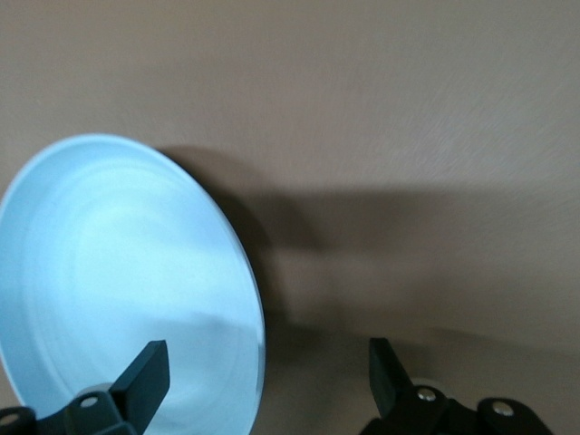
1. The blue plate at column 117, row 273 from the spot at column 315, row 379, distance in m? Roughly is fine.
around 0.14 m
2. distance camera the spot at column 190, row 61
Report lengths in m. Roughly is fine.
around 0.19 m
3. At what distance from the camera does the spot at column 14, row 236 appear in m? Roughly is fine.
around 0.22 m
